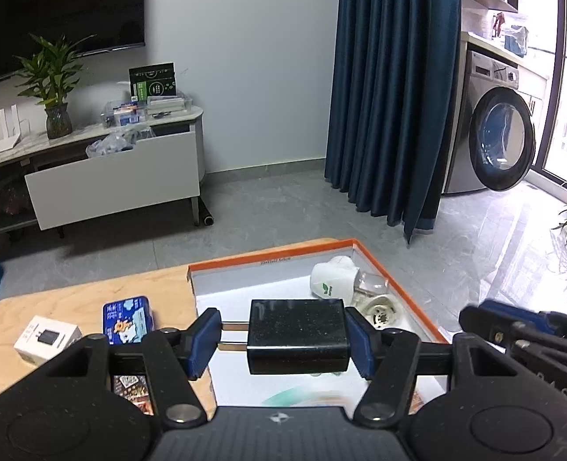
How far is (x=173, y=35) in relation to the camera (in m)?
1.169

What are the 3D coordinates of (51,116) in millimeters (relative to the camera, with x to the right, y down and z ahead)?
(-852, -426, 931)

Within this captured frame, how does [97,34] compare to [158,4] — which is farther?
[158,4]

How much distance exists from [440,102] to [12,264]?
1720 mm

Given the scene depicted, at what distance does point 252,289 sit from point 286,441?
0.367m

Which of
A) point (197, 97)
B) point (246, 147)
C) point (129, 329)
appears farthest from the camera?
point (246, 147)

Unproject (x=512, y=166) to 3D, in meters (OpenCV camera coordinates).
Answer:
(0.997, -0.285, 1.156)

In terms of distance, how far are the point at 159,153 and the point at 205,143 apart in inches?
21.89

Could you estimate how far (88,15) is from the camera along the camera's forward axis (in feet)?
2.988

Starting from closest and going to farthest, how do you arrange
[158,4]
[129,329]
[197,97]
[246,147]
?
[129,329]
[158,4]
[197,97]
[246,147]

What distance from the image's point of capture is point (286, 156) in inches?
67.69

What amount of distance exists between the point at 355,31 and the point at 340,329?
146.8cm

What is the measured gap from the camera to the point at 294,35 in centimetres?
136.1

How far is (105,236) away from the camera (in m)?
1.205

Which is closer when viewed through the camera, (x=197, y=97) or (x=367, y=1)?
(x=367, y=1)

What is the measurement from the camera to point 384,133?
1.223 metres

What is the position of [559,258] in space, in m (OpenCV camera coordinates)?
(1.372, 0.128, 1.193)

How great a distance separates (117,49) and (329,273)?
1.263 metres

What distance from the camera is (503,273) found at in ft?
3.545

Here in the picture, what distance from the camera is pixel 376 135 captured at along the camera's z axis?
4.148 feet

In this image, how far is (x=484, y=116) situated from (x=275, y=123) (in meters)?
1.057

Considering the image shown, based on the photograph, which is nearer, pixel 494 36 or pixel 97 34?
pixel 97 34

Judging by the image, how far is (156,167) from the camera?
1001mm
